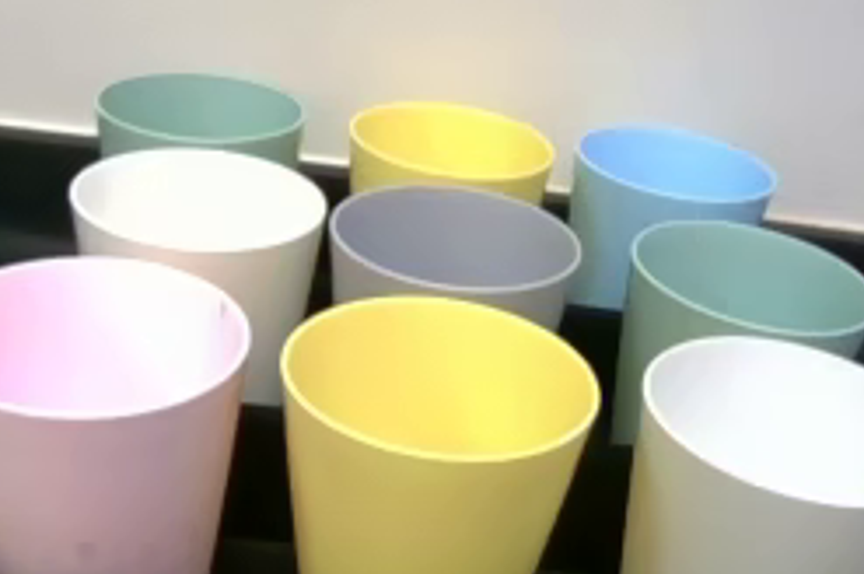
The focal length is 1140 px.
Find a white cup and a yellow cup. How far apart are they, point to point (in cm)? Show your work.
White cup: at (792, 449), depth ≈ 31.2 cm
Yellow cup: at (442, 397), depth ≈ 30.3 cm
Offset in the image plane ≈ 9.8 cm
Depth offset = 31.2 - 30.3 = 0.9 cm
Total distance = √(offset in the image plane² + depth offset²) = √(9.8² + 0.9²) = 9.8 cm
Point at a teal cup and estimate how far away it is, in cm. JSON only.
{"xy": [732, 281], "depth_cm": 37.9}
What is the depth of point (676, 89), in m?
0.462
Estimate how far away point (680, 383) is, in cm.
30.6
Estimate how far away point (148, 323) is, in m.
0.300
